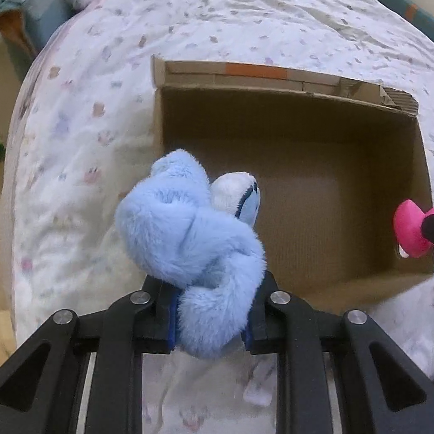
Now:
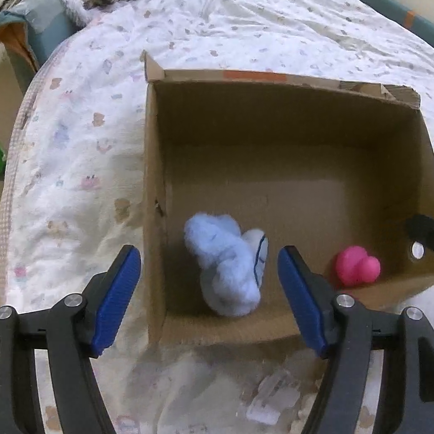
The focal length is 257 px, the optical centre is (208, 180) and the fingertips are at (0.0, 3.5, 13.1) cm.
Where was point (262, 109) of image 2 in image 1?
[263, 111]
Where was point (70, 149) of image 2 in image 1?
[72, 141]
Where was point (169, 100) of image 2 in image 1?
[174, 103]
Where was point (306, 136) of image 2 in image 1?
[304, 134]
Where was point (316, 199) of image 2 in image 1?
[311, 194]
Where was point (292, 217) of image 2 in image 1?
[287, 211]
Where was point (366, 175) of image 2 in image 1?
[359, 173]
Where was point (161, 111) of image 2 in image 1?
[167, 112]
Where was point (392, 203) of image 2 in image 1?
[382, 203]
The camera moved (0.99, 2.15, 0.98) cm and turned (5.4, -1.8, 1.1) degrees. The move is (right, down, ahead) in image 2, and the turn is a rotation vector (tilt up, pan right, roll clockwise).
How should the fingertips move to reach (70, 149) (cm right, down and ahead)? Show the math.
Same point in image 1: (72, 141)
Lens distortion: large, but it mostly cancels out here
With the camera's turn undone = (72, 141) rotated by (-5.4, 1.8, -1.1) degrees = (83, 168)
Disparity in y = 168 - 149 = 19 px
Pixels from centre = 168 - 180 = -12 px
Depth = (focal length * move down - pixels from centre * move ahead) / disparity = (257 * 2.15 - (-12) * 0.98) / 19 = (552.55 - (-11.76)) / 19 = 564.31 / 19 = 29.7 cm
Right of the camera ≈ -17.9 cm
Down from the camera ≈ -4.0 cm
From the fingertips = (right, down, depth) - fingertips = (-17.9, -4.0, 29.7) - (0.0, 3.5, 13.1) = (-17.9, -7.5, 16.6) cm
Between the fingers? no
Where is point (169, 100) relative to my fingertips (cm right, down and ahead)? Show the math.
Same point in image 1: (174, 103)
Lens distortion: small
With the camera's turn undone = (174, 103) rotated by (-5.4, 1.8, -1.1) degrees = (182, 130)
Disparity in y = 130 - 100 = 30 px
Pixels from centre = 130 - 180 = -50 px
Depth = (focal length * move down - pixels from centre * move ahead) / disparity = (257 * 2.15 - (-50) * 0.98) / 30 = (552.55 - (-49)) / 30 = 601.55 / 30 = 20.1 cm
Right of the camera ≈ -3.2 cm
Down from the camera ≈ -6.6 cm
From the fingertips = (right, down, depth) - fingertips = (-3.2, -6.6, 20.1) - (0.0, 3.5, 13.1) = (-3.2, -10.1, 7.0) cm
Between the fingers? no
